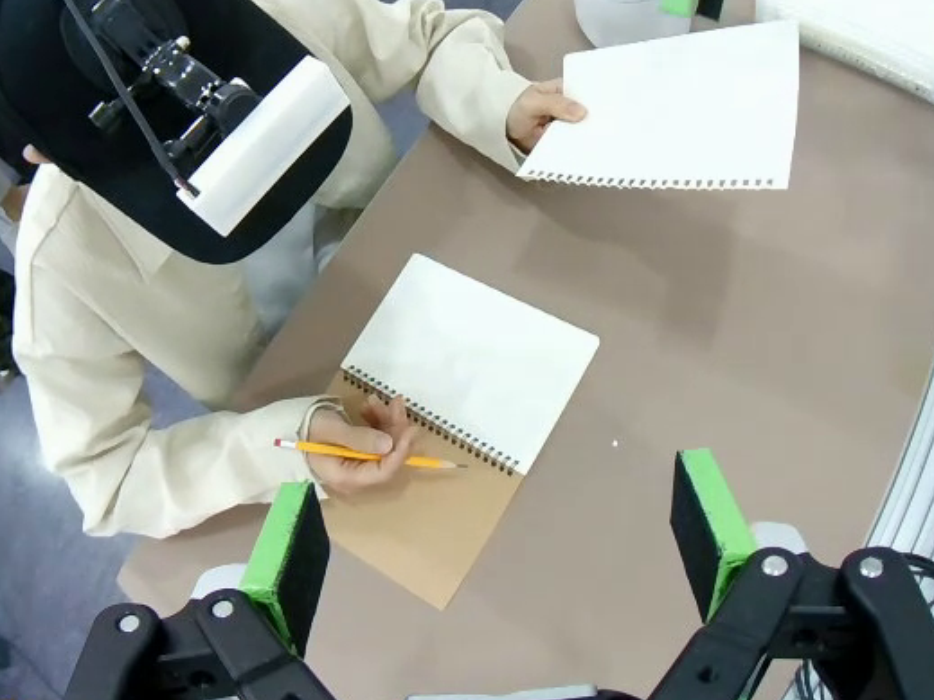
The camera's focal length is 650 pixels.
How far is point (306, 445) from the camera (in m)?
0.54
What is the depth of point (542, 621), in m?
0.50
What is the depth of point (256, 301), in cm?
71.7
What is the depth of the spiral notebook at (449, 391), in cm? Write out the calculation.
True size: about 28.0 cm
Endpoints: (358, 555), (504, 294)
Size in pixels = sqrt((504 - 358)^2 + (555 - 294)^2) = 299 px
Distance = focal length * true size / size in pixels = 650 * 28.0 / 299 = 60.9 cm
